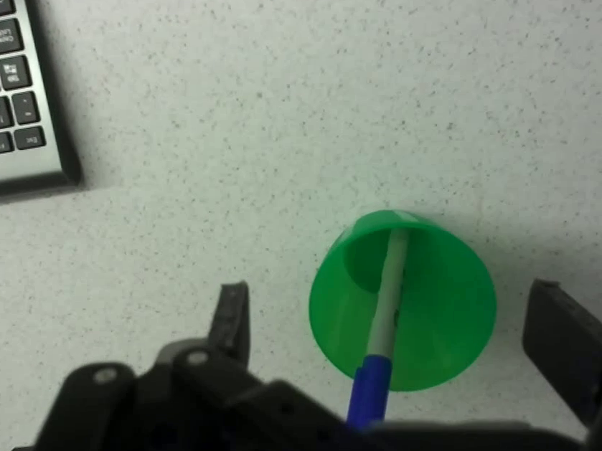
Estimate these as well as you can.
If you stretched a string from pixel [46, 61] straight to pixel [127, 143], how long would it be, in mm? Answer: 58 millimeters
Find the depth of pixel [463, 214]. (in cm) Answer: 28.9 centimeters
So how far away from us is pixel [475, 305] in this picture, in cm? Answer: 22.9 centimeters
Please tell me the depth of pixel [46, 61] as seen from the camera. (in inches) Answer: 11.0 inches
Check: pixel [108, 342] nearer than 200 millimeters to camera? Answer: no
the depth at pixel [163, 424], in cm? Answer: 11.2 centimeters
